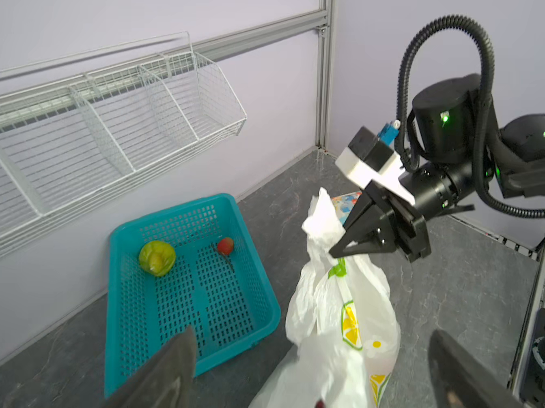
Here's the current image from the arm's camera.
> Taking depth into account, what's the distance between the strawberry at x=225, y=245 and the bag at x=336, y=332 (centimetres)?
39.3 centimetres
